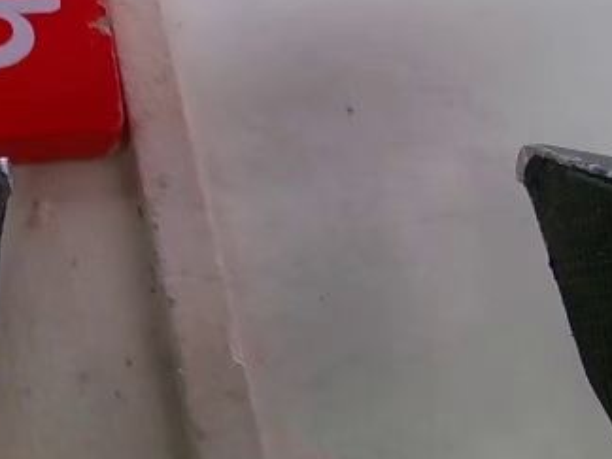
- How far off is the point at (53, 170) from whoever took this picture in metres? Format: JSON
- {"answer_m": 0.106}
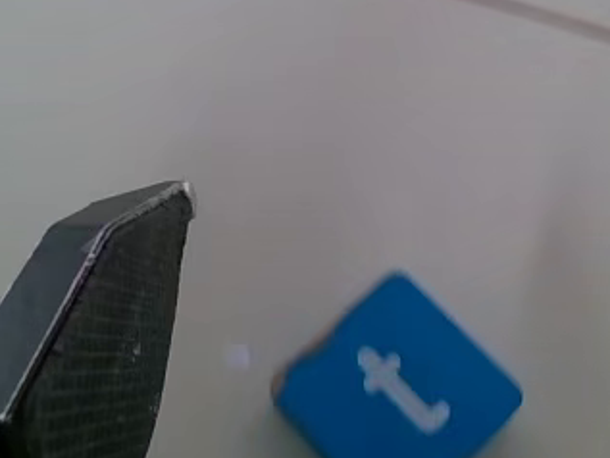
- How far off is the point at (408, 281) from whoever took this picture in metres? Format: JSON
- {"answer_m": 0.130}
